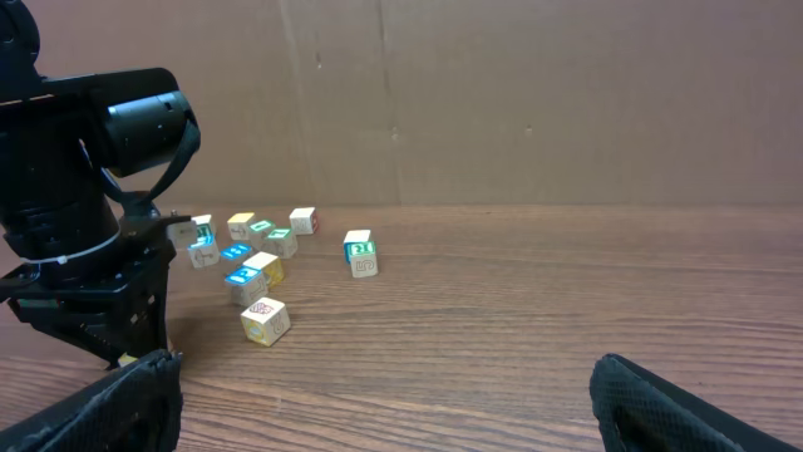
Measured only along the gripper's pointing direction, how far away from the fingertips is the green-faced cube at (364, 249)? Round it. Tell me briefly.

Approx. 35 centimeters.

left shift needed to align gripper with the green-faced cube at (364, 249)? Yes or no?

yes

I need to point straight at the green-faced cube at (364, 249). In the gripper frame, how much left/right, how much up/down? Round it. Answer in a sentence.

Shift 4 centimeters to the left and 15 centimeters down.

